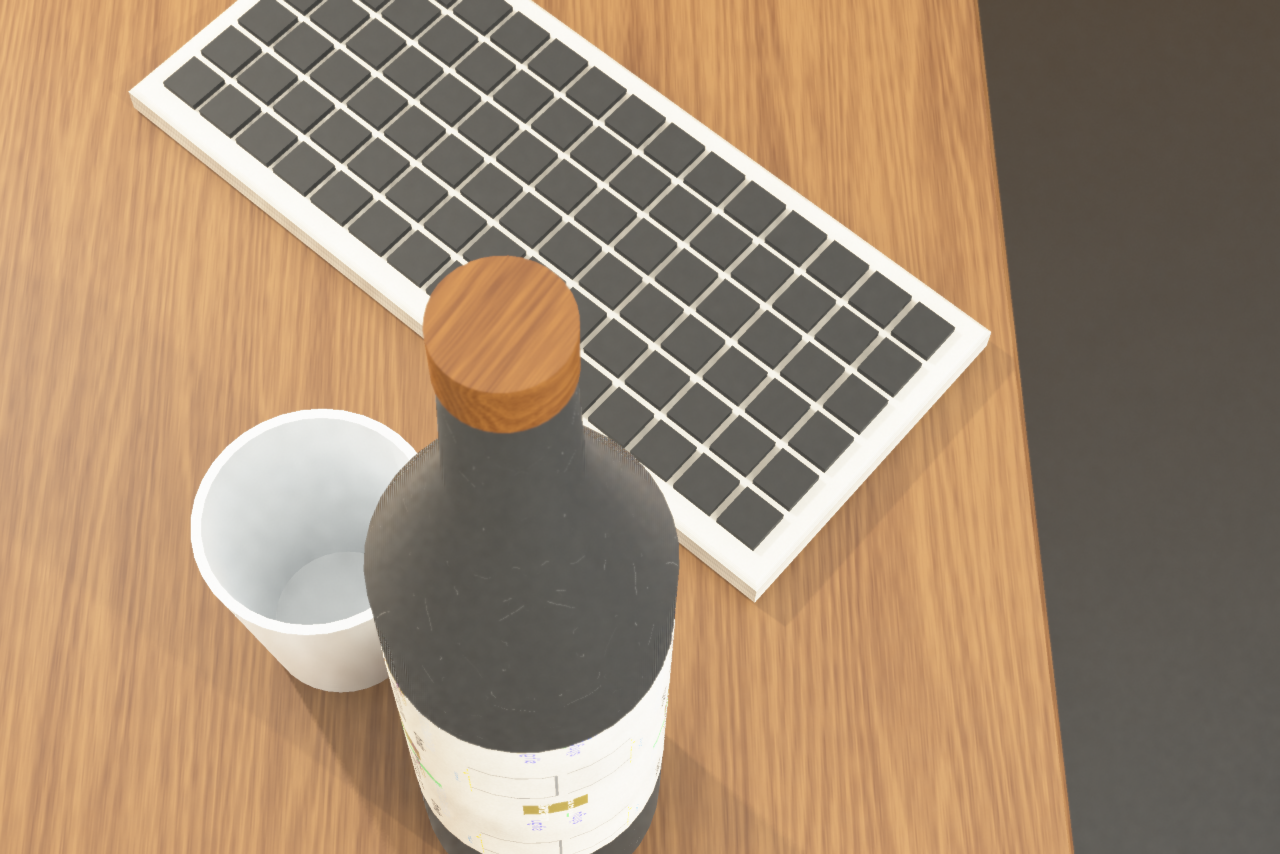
What depth would a depth sensor at the camera report for the point at 1102,679? [millimeters] Just the number. -> 1582
what is distance of the cup located at 300,539 to the camera
[millimeters] Just the number. -> 678
Let me know the depth of the bottle located at 524,585. [millimeters] Just the number. -> 454
Give me the range from the camera to the keyboard located at 607,195. [millimeters] Just the number. -> 742
How far from the camera would you say the point at 611,308 is? [millimeters] Just the number. -> 723
Length of the straight line joining the bottle located at 524,585 and the cup located at 300,539? [millimeters] Just the number. -> 240
